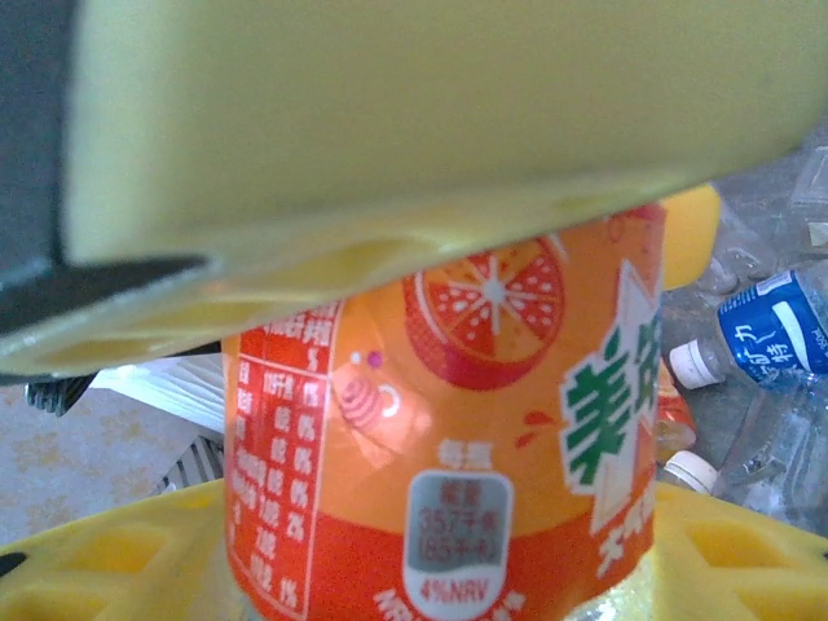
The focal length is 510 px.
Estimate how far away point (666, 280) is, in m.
0.076
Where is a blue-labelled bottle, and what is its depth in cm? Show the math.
Pixel: (771, 333)
Edge pixels: (744, 289), (763, 384)
Apparent size = √((763 − 744)² + (384 − 289)²) = 97 px
Physical size ≈ 5.8 cm
Depth = focal length × physical size ÷ apparent size = 510 × 5.8 ÷ 97 = 30.5 cm
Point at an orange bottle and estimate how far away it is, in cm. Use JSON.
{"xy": [441, 446], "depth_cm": 4.7}
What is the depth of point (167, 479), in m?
0.711
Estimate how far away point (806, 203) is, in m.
0.328
